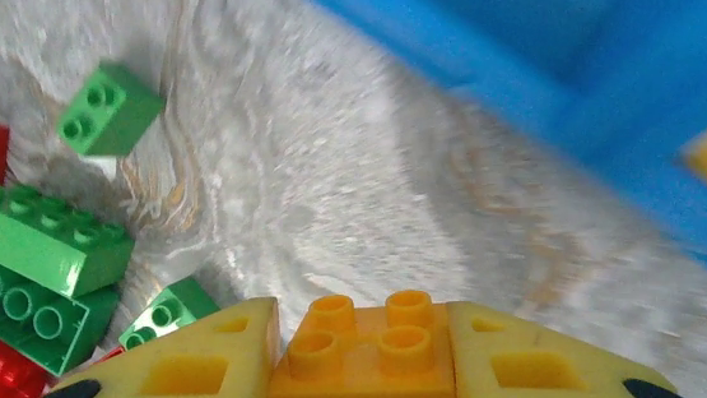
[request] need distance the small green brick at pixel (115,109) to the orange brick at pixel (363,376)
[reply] about 6.2 inches
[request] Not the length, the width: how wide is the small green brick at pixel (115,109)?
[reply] about 1.2 inches
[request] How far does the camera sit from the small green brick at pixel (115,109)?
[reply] about 7.6 inches
